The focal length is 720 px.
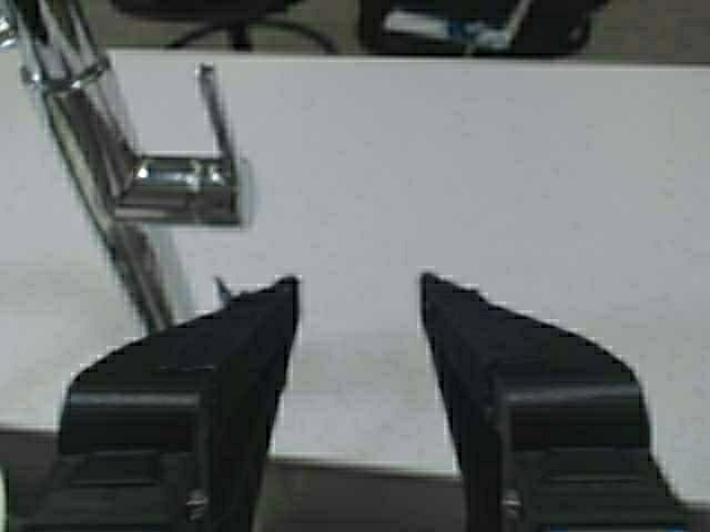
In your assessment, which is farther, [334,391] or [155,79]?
[155,79]

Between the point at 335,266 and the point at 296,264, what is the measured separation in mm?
31

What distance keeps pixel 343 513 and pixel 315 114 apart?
37.4cm

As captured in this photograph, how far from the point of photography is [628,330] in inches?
20.17

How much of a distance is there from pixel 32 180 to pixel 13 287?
5.09 inches

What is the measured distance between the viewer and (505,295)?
1.781ft

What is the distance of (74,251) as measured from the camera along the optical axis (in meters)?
0.584

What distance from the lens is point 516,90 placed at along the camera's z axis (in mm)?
715

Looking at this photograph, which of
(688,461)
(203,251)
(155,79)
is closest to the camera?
(688,461)

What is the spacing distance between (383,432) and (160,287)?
188mm

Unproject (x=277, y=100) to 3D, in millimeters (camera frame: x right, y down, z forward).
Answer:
(-109, -149, 714)

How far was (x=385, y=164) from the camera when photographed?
64.5cm

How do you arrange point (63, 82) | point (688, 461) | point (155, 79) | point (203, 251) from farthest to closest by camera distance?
point (155, 79)
point (203, 251)
point (688, 461)
point (63, 82)

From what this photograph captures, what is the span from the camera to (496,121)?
68.2 cm

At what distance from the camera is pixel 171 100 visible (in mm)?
718

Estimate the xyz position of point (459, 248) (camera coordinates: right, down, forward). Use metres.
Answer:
(0.059, 0.000, 0.575)

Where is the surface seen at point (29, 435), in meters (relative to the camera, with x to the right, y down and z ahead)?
(-0.238, 0.125, 0.474)

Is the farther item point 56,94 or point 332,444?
point 332,444

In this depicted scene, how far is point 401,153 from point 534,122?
0.134 m

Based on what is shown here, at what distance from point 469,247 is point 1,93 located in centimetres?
51.9

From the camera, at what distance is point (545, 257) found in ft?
1.856

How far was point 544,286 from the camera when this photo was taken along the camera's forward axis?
1.792 ft
